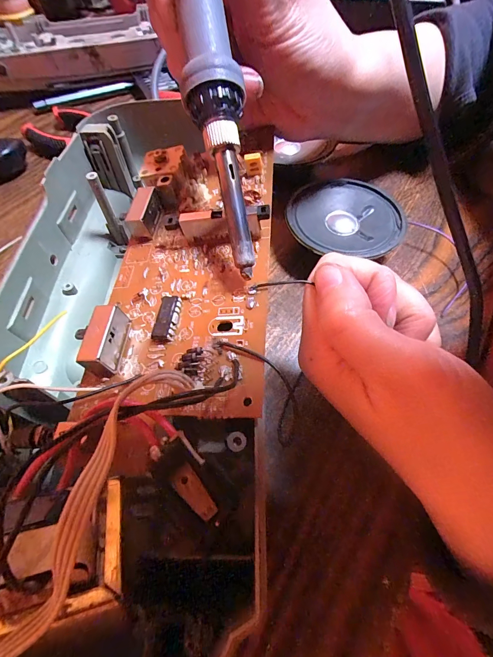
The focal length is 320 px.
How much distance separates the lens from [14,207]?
0.811ft

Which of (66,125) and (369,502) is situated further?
(66,125)

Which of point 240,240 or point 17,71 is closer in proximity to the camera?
point 240,240

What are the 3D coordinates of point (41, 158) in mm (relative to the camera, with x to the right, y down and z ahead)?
(-176, -147, 278)

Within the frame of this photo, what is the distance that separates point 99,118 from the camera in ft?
0.684

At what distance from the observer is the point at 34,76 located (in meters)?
0.305

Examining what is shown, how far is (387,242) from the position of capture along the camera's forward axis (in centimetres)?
19.5

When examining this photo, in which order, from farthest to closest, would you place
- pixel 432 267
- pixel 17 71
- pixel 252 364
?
pixel 17 71
pixel 432 267
pixel 252 364

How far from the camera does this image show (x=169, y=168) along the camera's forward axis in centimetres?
15.9

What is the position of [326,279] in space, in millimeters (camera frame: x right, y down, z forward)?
(28, -18, 115)

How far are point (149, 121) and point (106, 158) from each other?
4.7cm

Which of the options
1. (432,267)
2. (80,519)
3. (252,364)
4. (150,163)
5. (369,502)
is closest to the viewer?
(80,519)

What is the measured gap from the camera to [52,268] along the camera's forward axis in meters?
0.181

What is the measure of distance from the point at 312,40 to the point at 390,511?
0.206 metres

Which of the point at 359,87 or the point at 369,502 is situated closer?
the point at 369,502

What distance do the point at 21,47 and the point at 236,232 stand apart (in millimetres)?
435

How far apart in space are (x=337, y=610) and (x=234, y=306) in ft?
0.401

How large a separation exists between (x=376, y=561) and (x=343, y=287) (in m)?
0.112

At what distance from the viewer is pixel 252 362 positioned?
11.1 centimetres

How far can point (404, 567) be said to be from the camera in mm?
129

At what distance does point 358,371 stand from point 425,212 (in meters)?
0.196

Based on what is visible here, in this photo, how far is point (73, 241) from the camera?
0.199 meters

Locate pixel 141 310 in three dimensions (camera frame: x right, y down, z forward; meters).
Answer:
(-0.043, -0.007, 0.133)
